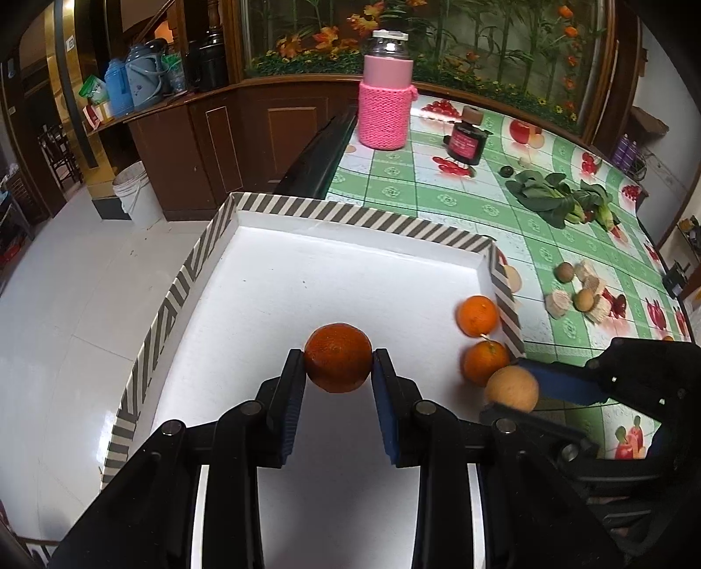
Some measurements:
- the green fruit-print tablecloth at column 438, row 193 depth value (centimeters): 30
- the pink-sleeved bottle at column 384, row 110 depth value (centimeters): 31
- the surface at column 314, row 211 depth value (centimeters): 21
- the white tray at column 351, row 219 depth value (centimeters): 21
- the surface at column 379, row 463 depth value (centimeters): 13
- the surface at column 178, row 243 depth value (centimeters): 128
